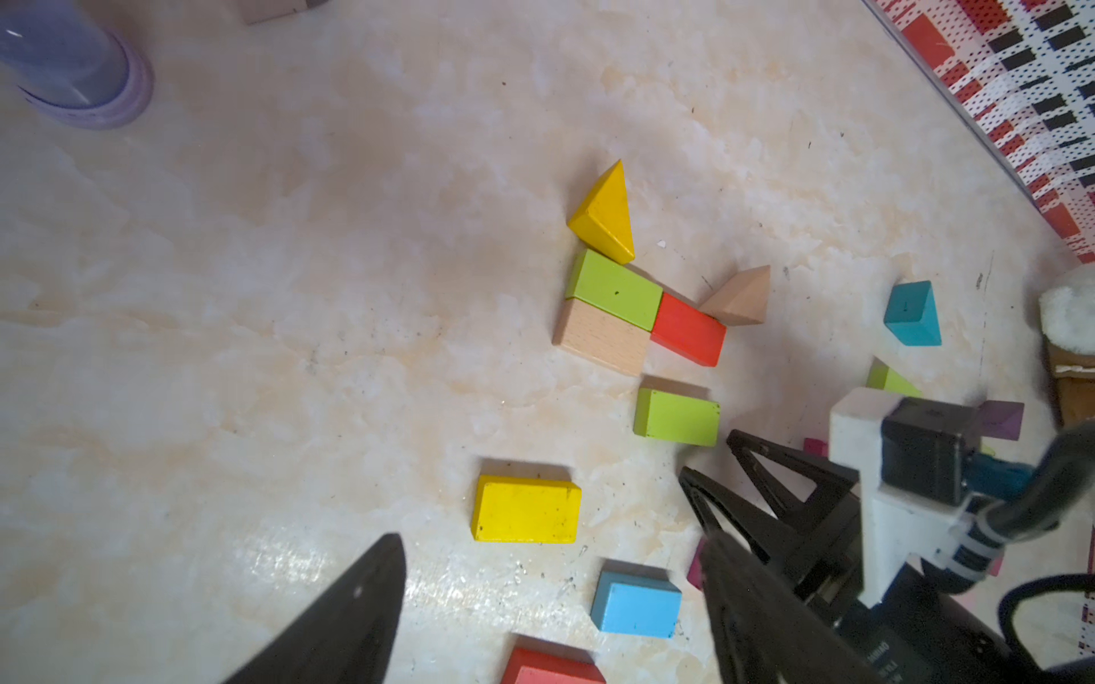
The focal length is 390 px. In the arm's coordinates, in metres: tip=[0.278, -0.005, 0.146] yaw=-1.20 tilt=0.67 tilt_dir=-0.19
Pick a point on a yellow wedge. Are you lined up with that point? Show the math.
Yellow wedge: pixel (604, 216)
Where the gripper would land if it went straight down: (462, 452)
Offset right in the picture ≈ 0.074 m
Offset up in the picture ≈ 0.126 m
Picture right, in the arm's axes = (cos(yaw), sin(yaw)) = (cos(-1.20), sin(-1.20)) = (0.362, -0.932)
Picture up, in the arm's axes = (-sin(yaw), cos(yaw)) = (0.932, 0.362)
Move = offset right * picture right + offset up * picture up = 0.074 * (0.362, -0.932) + 0.126 * (0.932, 0.362) = (0.144, -0.023) m
Goal = tip + move = (0.278, -0.005) + (0.144, -0.023) = (0.422, -0.028) m
Length of the move = sqrt(0.144^2 + (-0.023)^2) = 0.146 m
Lined up (within 0.02 m)? 0.146 >= 0.02, so no
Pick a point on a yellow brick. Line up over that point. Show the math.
Yellow brick: pixel (527, 509)
Where the gripper would land if it went straight down: (462, 452)
Offset right in the picture ≈ 0.034 m
Offset up in the picture ≈ -0.030 m
Picture right, in the arm's axes = (cos(yaw), sin(yaw)) = (cos(-1.20), sin(-1.20)) = (0.362, -0.932)
Picture up, in the arm's axes = (-sin(yaw), cos(yaw)) = (0.932, 0.362)
Move = offset right * picture right + offset up * picture up = 0.034 * (0.362, -0.932) + (-0.030) * (0.932, 0.362) = (-0.016, -0.043) m
Goal = tip + move = (0.278, -0.005) + (-0.016, -0.043) = (0.262, -0.048) m
Length of the move = sqrt((-0.016)^2 + (-0.043)^2) = 0.046 m
Lined up before the move (within 0.02 m)? 0.046 >= 0.02, so no
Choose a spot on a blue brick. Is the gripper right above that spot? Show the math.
Blue brick: pixel (637, 600)
Where the gripper would land if it went straight down: (462, 452)
Offset right in the picture ≈ 0.108 m
Offset up in the picture ≈ -0.094 m
Picture right, in the arm's axes = (cos(yaw), sin(yaw)) = (cos(-1.20), sin(-1.20)) = (0.362, -0.932)
Picture up, in the arm's axes = (-sin(yaw), cos(yaw)) = (0.932, 0.362)
Move = offset right * picture right + offset up * picture up = 0.108 * (0.362, -0.932) + (-0.094) * (0.932, 0.362) = (-0.049, -0.135) m
Goal = tip + move = (0.278, -0.005) + (-0.049, -0.135) = (0.229, -0.140) m
Length of the move = sqrt((-0.049)^2 + (-0.135)^2) = 0.144 m
Lined up (within 0.02 m)? 0.144 >= 0.02, so no
